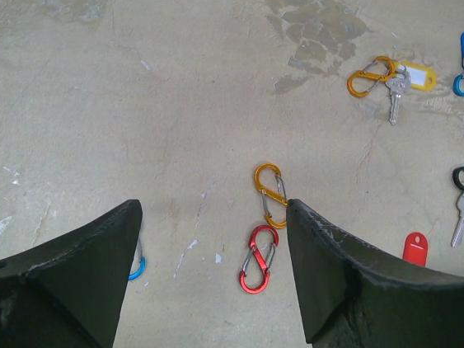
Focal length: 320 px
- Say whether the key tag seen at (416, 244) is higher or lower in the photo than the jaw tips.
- The key tag seen at (416, 244) is lower in the photo.
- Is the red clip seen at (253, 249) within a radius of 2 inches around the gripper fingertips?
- No
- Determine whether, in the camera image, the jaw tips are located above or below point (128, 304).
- In the camera image, the jaw tips are above point (128, 304).
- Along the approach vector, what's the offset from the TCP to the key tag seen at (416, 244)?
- Around 1.8 inches forward.
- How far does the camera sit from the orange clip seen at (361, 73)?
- It's roughly 11.2 inches from the lens.
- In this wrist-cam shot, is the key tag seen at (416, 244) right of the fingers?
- Yes
